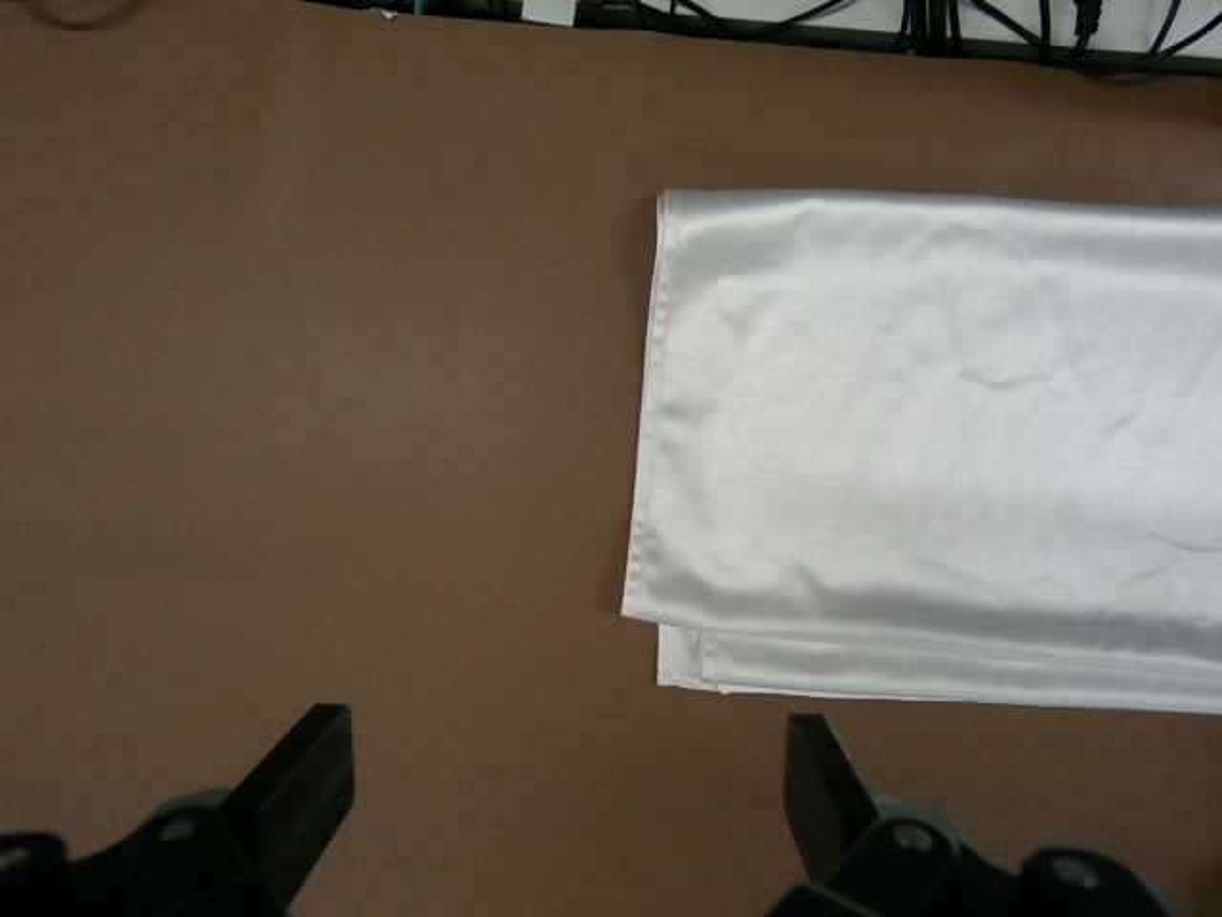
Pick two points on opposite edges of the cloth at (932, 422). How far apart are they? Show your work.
Real span: about 35.5 cm
Opposite edges: (920, 695), (942, 197)
Span in the image = sqrt((942 - 920)^2 + (695 - 197)^2) = 498 px
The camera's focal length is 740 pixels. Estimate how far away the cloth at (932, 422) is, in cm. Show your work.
Distance from the camera = focal length * real span / span in the image = 740 * 35.5 / 498 = 52.8 cm
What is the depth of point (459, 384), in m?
0.543
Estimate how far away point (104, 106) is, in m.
0.545
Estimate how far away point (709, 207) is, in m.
0.512
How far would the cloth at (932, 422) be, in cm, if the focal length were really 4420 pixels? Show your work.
Distance from the camera = focal length * real span / span in the image = 4420 * 35.5 / 498 = 315.1 cm
